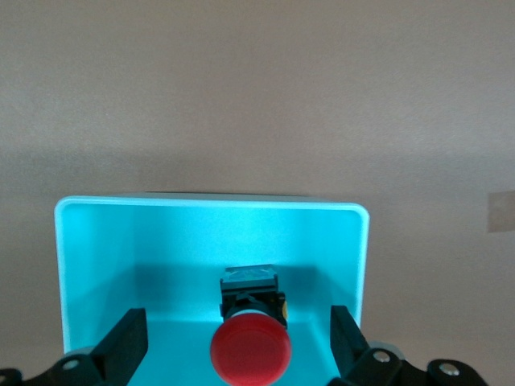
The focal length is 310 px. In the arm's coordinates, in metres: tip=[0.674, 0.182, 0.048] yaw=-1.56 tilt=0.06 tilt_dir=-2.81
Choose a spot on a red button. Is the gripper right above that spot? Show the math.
Red button: pixel (251, 346)
Spot straight below the gripper: (240, 314)
Gap right in the picture ≈ 0.006 m
Gap up in the picture ≈ -0.002 m
Picture right, in the arm's axes = (cos(yaw), sin(yaw)) = (cos(-1.56), sin(-1.56)) = (0.011, -1.000)
Picture up, in the arm's axes = (-sin(yaw), cos(yaw)) = (1.000, 0.011)
Move = gap right × picture right + gap up × picture up = 0.006 × (0.011, -1.000) + (-0.002) × (1.000, 0.011) = (-0.002, -0.006) m
New position = tip + move = (0.674, 0.182) + (-0.002, -0.006) = (0.672, 0.176) m
Distance to move = √((-0.002)² + (-0.006)²) = 0.006 m
Lined up (within 0.02 m)? 0.006 < 0.02, so yes
